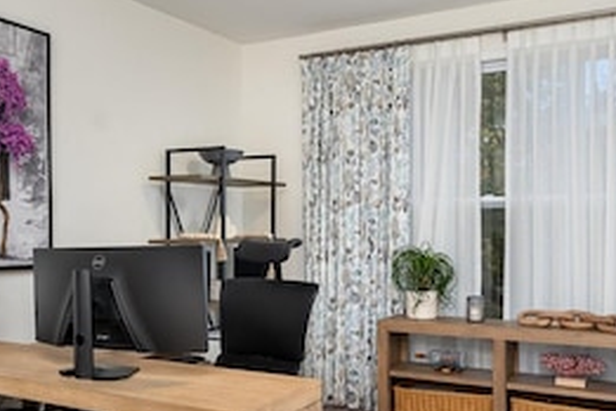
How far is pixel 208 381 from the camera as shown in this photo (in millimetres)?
2156

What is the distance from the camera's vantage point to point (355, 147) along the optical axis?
15.3 feet

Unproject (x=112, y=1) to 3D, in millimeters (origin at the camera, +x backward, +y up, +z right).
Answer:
(-3977, 1211, -1185)

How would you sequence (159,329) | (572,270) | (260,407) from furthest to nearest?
1. (572,270)
2. (159,329)
3. (260,407)

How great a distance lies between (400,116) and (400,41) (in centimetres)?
52

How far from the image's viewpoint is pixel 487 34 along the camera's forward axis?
4.38 metres

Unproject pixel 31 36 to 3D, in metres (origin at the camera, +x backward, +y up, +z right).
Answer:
(-3.38, 0.86, -1.43)

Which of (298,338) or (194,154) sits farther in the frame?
(194,154)

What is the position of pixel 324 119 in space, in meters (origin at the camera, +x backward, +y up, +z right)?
(-4.77, 0.60, 0.10)

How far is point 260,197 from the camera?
506 cm

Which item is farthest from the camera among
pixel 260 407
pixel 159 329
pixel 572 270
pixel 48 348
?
pixel 572 270

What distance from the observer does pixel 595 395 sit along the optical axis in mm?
3697

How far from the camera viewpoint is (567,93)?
13.6 feet

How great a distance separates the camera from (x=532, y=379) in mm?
4071

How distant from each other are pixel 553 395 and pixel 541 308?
55 cm

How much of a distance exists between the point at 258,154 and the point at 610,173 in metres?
2.42

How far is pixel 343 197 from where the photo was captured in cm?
467

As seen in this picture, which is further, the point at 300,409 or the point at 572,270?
the point at 572,270

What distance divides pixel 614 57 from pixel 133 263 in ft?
10.3

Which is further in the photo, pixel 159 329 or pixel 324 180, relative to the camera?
pixel 324 180

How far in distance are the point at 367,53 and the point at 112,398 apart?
130 inches

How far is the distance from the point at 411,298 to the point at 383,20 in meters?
1.92

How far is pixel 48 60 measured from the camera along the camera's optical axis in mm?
3473
